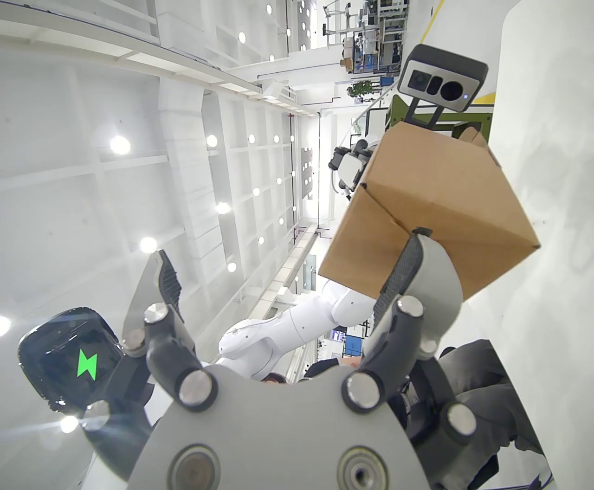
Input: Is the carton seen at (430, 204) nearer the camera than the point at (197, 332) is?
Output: yep
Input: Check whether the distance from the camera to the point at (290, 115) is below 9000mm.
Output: yep
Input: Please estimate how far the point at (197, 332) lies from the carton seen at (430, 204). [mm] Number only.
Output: 5518
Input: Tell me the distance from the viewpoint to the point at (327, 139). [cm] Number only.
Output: 616.0
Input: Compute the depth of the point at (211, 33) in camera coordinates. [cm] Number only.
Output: 407.8
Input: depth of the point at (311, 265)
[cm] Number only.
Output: 682.7
